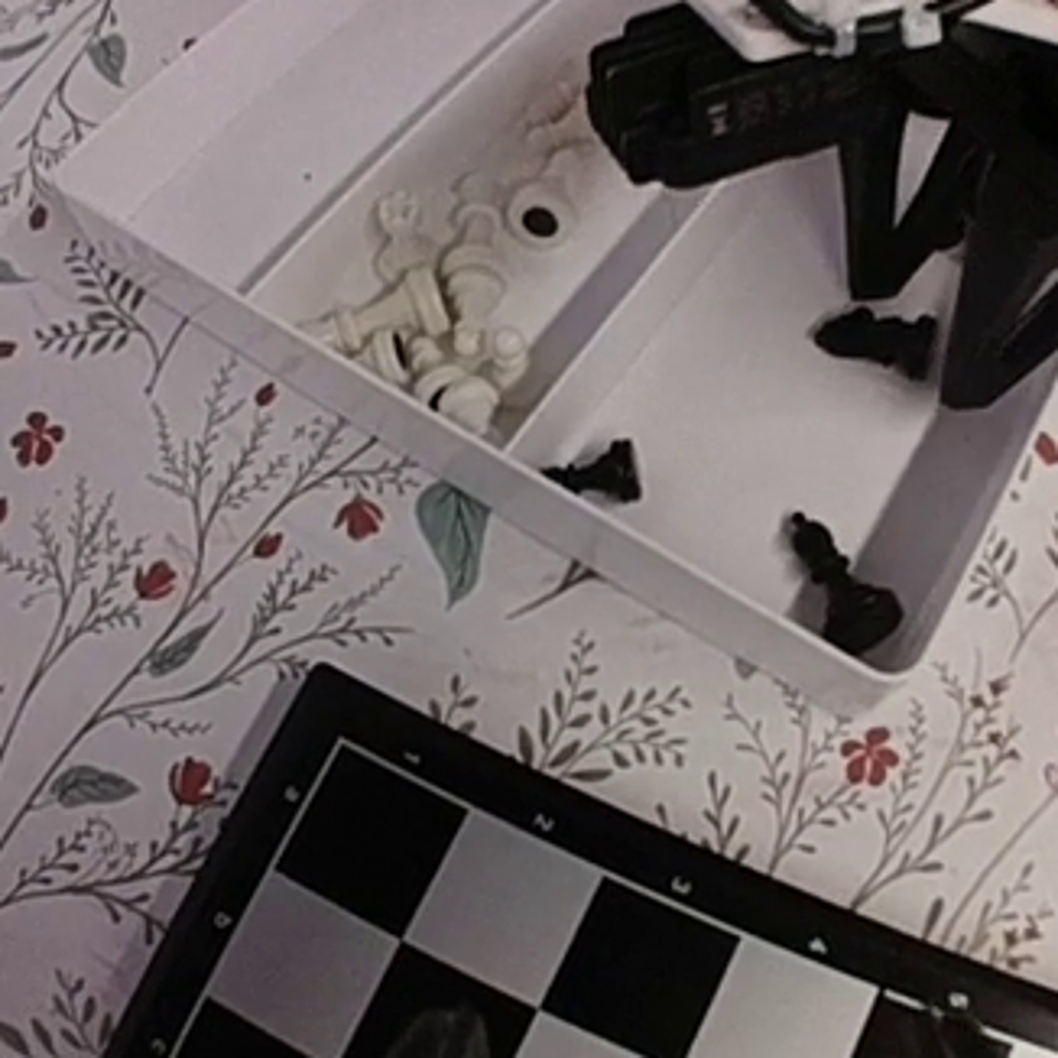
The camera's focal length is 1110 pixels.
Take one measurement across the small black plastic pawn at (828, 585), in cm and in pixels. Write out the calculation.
Actual size ≈ 3.1 cm
Edge pixels: (795, 554), (884, 639)
Size in the image = √((884 − 795)² + (639 − 554)²) = 123 px
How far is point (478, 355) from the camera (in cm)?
28.3
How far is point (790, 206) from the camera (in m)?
0.320
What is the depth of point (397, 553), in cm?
26.5
